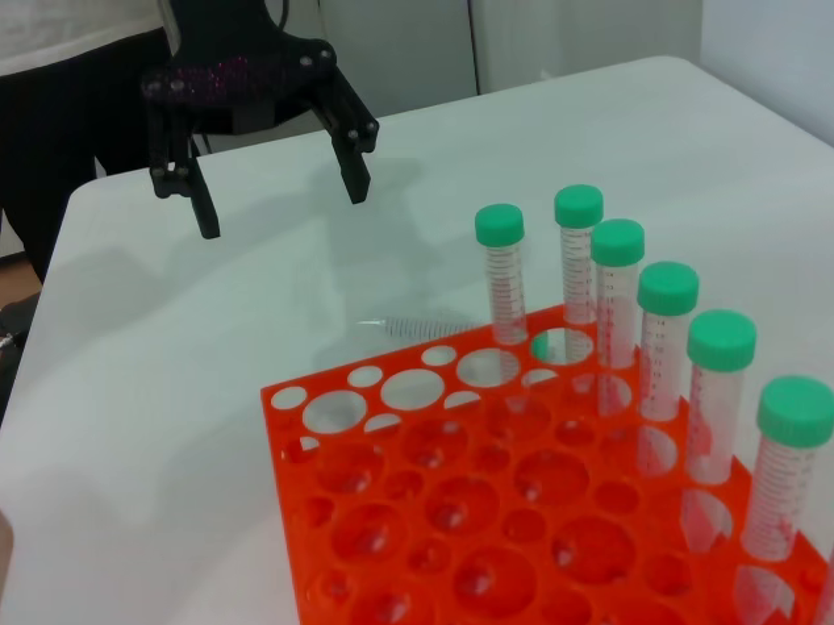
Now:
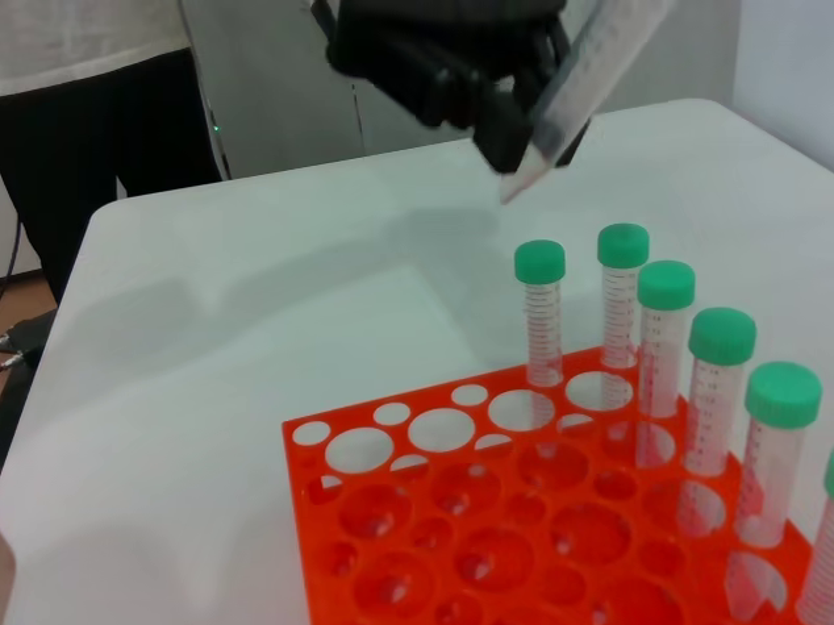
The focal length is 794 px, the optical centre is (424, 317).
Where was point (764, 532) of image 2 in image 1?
[713, 469]
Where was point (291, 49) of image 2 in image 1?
hidden
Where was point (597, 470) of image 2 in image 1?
[558, 420]
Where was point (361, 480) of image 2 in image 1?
[337, 440]
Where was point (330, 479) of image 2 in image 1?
[308, 440]
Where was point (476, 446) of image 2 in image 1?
[446, 404]
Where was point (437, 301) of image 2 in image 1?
[410, 268]
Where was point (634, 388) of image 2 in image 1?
[594, 342]
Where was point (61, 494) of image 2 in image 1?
[51, 466]
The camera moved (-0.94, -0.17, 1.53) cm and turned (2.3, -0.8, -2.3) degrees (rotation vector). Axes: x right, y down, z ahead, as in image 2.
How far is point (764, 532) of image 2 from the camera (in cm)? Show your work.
In image 1: (713, 469)
Lens distortion: small
Without the rotation = (713, 469) rotated by (-2.3, 0.8, 2.3) degrees = (721, 515)
Parallax in x = 721 − 764 = -43 px
Pixels from centre = 721 − 424 = 297 px
Depth = (focal length × move right − pixels from centre × move ahead) ÷ parallax = (794 × (-0.94) − 297 × 1.53) ÷ (-43) = (-746.36 − 454.41) ÷ (-43) = -1200.77 ÷ (-43) = 27.9 cm
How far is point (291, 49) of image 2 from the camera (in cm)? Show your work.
In image 1: hidden, so can't triangulate
Depth ≈ 191.0 cm
